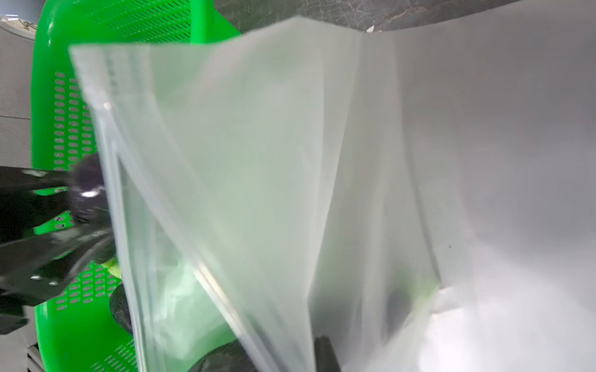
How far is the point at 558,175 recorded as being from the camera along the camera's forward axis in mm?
158

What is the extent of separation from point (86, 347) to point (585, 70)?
0.490 metres

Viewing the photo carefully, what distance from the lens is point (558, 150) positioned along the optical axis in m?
0.158

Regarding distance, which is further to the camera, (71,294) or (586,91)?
(71,294)

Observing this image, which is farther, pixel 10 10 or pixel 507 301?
pixel 10 10

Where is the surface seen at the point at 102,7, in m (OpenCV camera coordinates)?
(-0.174, -0.150, 0.277)

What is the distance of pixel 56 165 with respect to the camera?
0.339 m

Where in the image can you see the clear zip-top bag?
(506, 187)

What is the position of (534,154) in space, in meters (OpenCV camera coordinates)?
(0.135, -0.017, 0.165)

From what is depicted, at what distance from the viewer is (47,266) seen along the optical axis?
211 millimetres

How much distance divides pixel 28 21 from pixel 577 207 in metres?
0.611

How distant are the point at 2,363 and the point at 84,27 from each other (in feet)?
2.233

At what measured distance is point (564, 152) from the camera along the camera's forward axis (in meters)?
0.157

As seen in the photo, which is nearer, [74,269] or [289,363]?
[289,363]

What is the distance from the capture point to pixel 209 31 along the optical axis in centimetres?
17.9

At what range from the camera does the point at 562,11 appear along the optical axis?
15.5 centimetres

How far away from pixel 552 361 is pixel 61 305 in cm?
44.2

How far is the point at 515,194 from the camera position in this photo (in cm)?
17.0
